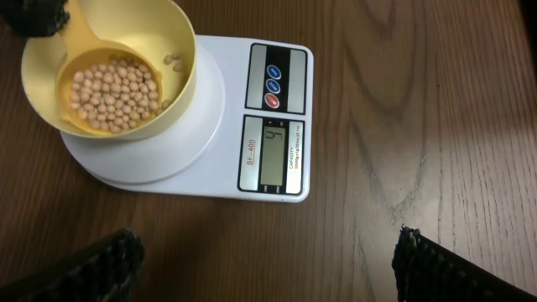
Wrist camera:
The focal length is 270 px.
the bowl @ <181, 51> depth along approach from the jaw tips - 6.3 in
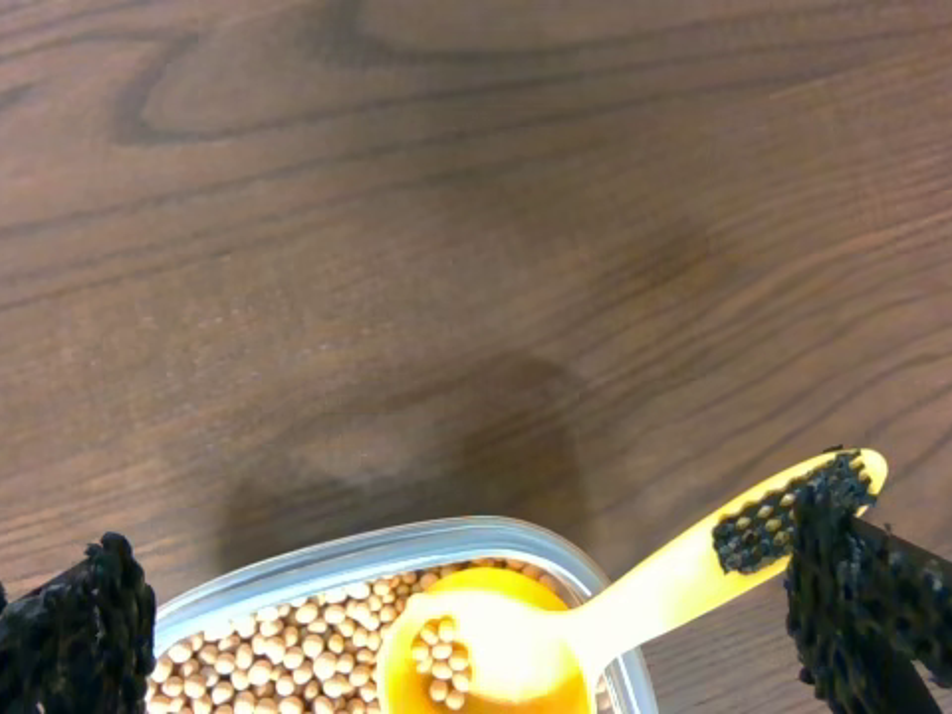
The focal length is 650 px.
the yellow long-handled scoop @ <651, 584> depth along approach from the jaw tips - 2.3 in
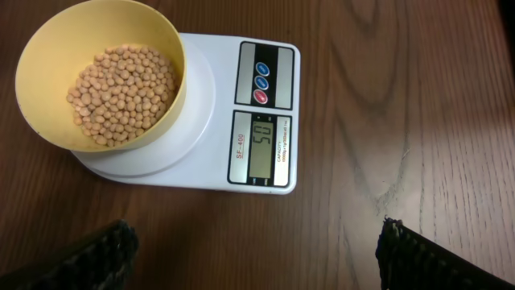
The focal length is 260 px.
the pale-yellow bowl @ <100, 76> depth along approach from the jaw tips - 6.1 in
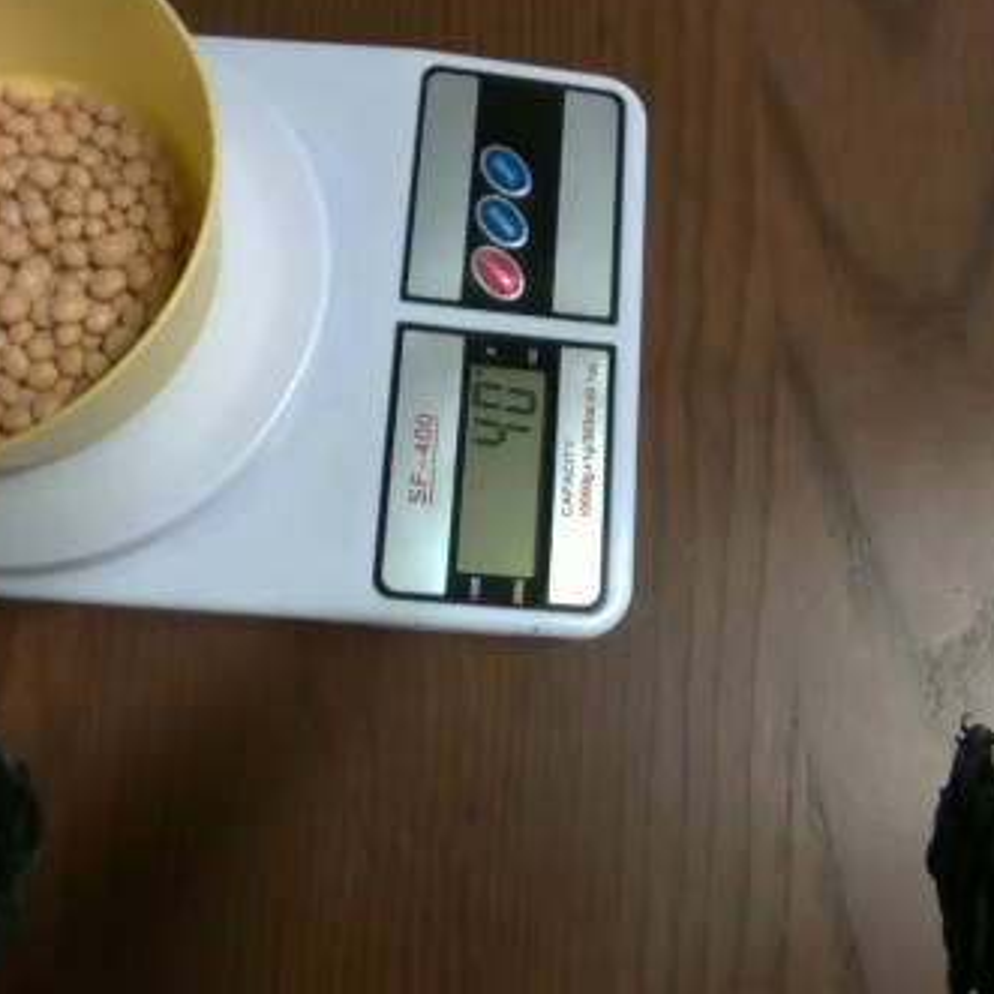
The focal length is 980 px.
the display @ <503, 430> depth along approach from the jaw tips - 5.9 in
